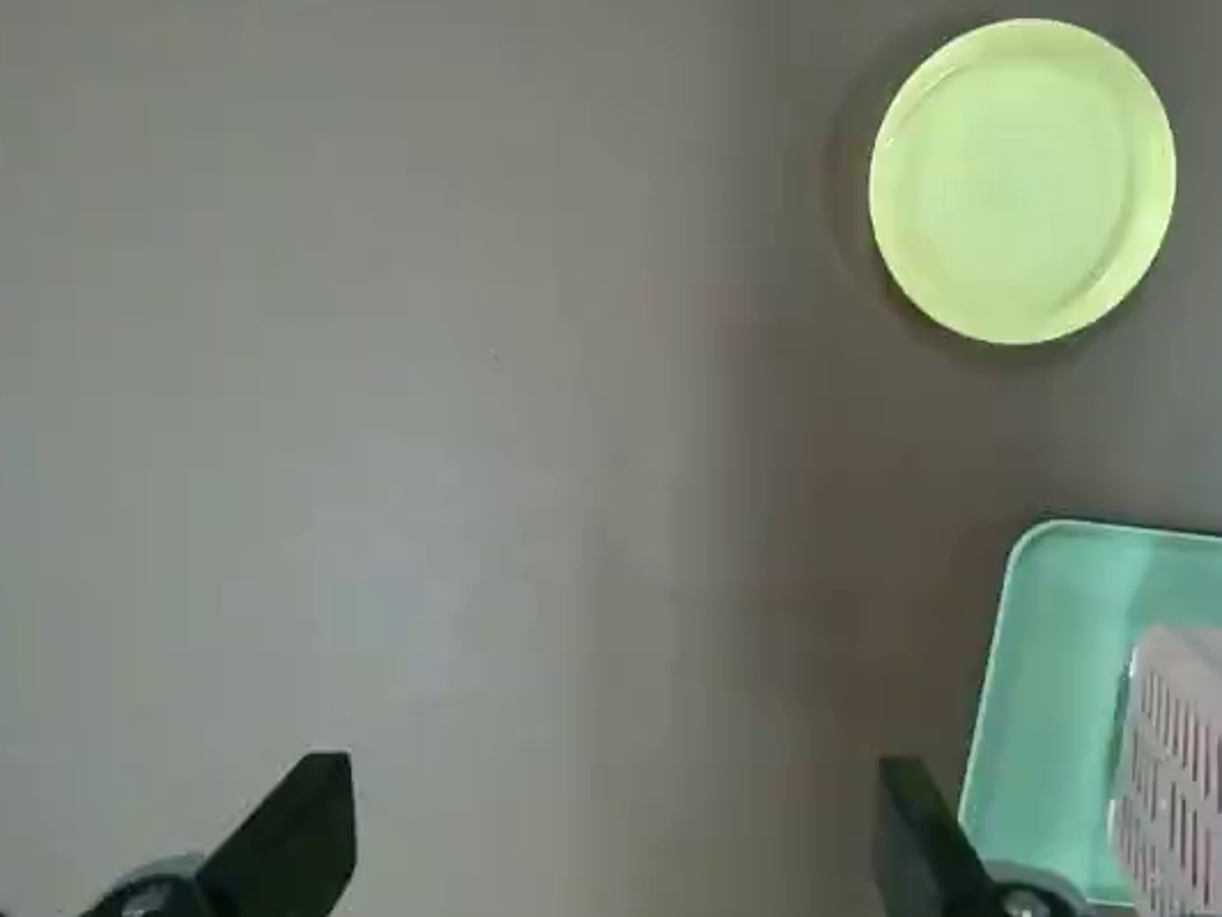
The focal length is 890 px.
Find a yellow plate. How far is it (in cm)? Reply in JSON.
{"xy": [1023, 152], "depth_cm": 53.5}
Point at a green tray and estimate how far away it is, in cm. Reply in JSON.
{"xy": [1085, 584], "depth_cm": 58.4}
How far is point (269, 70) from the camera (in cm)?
51.4
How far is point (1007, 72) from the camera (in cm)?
52.5
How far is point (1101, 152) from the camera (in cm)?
53.7
